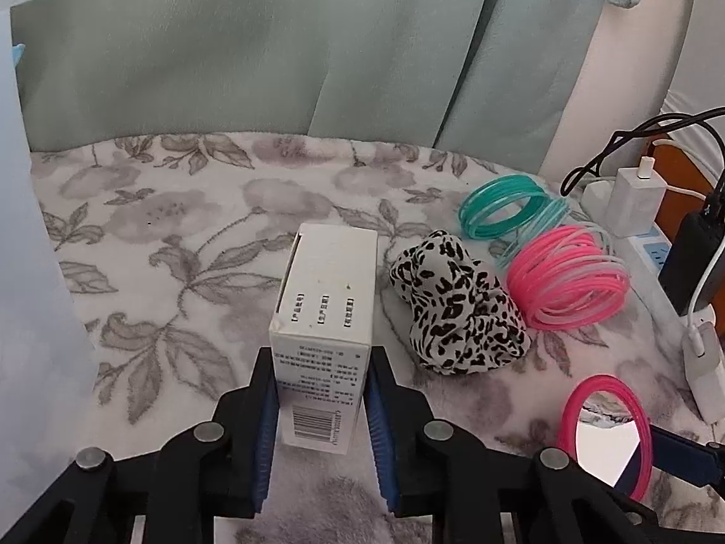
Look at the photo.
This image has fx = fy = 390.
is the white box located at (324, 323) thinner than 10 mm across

No.

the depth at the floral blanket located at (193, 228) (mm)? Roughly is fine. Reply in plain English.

Estimated at 229 mm.

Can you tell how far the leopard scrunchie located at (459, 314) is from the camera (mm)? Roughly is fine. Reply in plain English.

Close to 137 mm.

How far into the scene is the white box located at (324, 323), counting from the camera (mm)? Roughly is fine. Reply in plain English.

Estimated at 90 mm.

